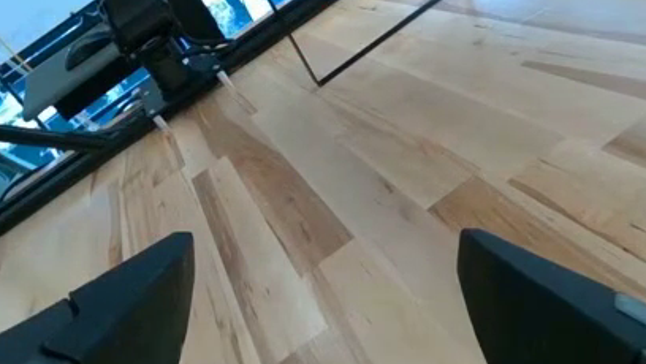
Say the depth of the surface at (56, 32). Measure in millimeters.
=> 2928
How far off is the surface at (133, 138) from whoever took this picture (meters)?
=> 0.710
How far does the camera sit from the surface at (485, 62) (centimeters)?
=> 42.1
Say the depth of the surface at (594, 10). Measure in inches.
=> 15.8
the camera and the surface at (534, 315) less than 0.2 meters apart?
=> yes
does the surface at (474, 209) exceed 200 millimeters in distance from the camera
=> yes
